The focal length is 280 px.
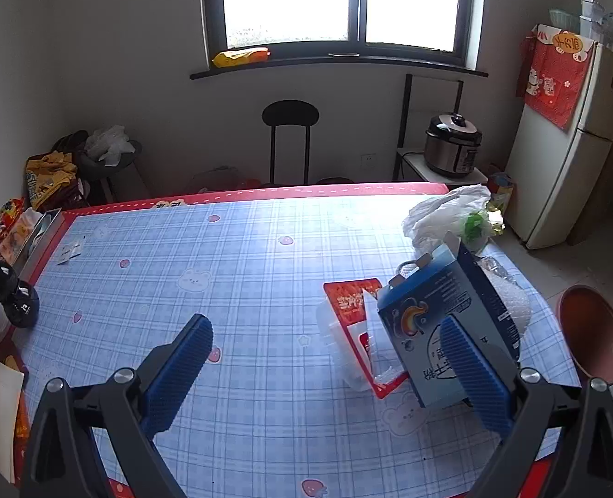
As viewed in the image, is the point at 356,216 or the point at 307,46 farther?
the point at 307,46

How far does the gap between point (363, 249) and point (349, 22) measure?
1.253 m

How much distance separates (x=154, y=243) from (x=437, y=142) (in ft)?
3.960

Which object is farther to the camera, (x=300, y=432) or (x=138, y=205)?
(x=138, y=205)

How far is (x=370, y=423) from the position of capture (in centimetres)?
30.2

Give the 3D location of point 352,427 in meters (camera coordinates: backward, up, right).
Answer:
(-0.300, -0.222, 0.053)

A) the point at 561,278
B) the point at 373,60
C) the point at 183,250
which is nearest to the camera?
the point at 183,250

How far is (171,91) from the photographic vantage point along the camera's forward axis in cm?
105.9

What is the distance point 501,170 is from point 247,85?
1719mm

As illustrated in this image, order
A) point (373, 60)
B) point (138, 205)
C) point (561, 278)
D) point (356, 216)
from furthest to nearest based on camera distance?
point (561, 278) → point (373, 60) → point (138, 205) → point (356, 216)

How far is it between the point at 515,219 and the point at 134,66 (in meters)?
2.322

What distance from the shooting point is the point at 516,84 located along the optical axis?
1.171 metres

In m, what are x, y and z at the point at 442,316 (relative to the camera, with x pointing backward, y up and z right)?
(-0.279, -0.075, 0.147)

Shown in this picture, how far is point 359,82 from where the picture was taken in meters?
1.189

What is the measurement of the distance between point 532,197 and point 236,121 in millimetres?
1728

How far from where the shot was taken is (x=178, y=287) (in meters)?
0.470

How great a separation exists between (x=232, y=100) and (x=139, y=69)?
0.503 metres

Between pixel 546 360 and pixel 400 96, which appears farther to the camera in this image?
pixel 400 96

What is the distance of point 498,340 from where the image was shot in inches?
9.00

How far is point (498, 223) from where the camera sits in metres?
0.457

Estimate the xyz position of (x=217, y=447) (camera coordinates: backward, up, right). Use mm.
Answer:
(-283, -252, -118)

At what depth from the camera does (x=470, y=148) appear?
107.6 cm

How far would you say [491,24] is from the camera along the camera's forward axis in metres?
0.935
